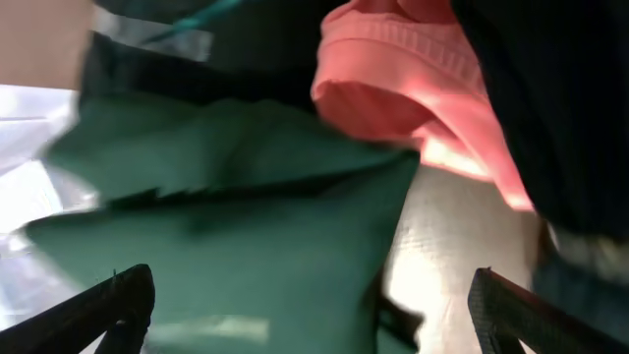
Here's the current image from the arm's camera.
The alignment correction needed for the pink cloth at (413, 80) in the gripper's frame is 38 mm right and 54 mm up.
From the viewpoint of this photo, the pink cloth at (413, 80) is 121 mm away.
